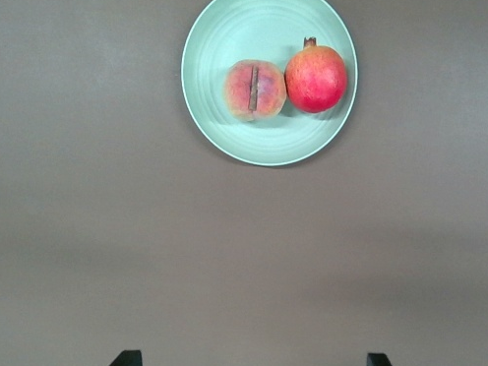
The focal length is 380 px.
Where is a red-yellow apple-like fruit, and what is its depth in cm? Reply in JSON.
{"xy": [255, 91], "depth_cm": 44.8}
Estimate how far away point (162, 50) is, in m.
0.504
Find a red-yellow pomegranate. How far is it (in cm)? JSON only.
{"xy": [316, 79], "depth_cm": 44.7}
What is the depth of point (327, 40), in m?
0.495
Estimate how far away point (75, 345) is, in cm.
60.3
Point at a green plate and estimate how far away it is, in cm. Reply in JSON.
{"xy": [255, 22], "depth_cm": 49.3}
